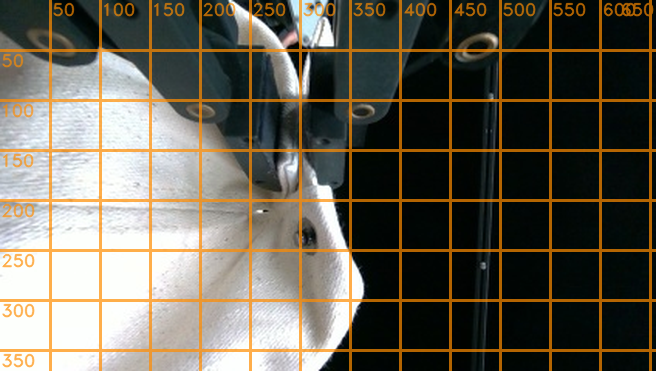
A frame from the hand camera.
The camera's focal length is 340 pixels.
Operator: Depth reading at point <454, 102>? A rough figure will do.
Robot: 1.11 m
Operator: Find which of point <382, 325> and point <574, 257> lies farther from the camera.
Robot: point <382, 325>
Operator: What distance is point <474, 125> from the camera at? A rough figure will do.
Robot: 1.08 m
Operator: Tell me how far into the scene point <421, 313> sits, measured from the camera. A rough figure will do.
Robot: 1.13 m
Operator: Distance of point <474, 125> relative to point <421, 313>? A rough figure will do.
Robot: 0.65 m
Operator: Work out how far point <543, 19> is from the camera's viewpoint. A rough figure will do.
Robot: 1.03 m
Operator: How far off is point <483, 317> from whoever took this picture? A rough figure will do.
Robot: 1.05 m
